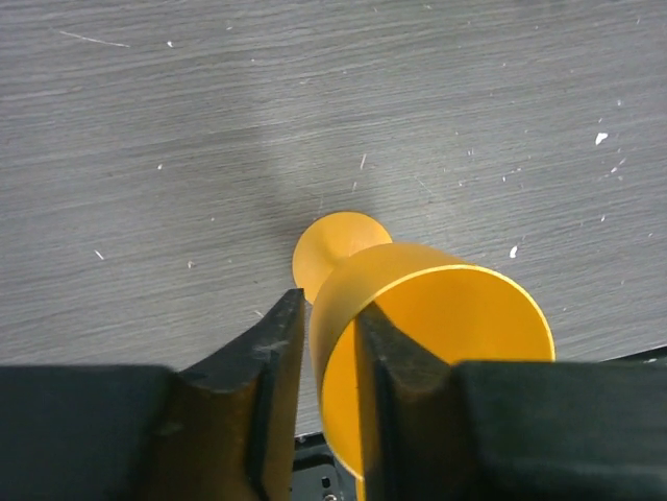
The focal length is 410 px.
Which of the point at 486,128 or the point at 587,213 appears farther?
the point at 587,213

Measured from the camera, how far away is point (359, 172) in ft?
0.916

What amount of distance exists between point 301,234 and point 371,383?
0.643 feet

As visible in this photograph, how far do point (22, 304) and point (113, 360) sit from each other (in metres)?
0.067

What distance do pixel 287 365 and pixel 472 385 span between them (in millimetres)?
76

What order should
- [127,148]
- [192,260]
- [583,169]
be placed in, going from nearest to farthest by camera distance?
[127,148], [192,260], [583,169]

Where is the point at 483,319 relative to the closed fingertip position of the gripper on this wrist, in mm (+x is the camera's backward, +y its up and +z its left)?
(-13, -10, -62)

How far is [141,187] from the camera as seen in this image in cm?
25.7

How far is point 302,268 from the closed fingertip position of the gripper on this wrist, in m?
0.133

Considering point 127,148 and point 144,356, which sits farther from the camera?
point 144,356

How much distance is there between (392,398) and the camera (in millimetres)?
66

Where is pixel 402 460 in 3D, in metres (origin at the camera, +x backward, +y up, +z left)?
(-0.065, -0.033, -0.011)

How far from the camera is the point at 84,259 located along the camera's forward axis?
261mm

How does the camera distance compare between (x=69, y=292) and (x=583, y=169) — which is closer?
(x=69, y=292)

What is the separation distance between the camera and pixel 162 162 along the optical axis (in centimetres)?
25.6

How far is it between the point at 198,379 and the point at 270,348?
0.023 m

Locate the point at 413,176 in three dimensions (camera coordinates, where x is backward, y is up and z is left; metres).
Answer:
(-0.287, 0.053, -0.056)

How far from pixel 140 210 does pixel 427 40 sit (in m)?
0.218

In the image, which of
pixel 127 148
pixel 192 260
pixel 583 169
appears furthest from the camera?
pixel 583 169

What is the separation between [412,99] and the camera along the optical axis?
27.4 cm

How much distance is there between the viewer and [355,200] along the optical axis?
283 millimetres

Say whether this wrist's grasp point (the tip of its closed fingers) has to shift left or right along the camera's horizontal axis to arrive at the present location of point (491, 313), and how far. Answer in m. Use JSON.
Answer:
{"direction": "right", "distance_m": 0.063}

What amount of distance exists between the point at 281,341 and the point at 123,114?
0.710 ft

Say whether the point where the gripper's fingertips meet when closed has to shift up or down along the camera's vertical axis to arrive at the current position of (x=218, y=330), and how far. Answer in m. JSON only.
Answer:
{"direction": "down", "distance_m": 0.038}

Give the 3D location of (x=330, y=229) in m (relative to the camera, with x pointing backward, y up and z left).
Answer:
(-0.279, 0.016, 0.002)

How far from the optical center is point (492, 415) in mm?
35

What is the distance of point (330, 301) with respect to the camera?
0.478 feet
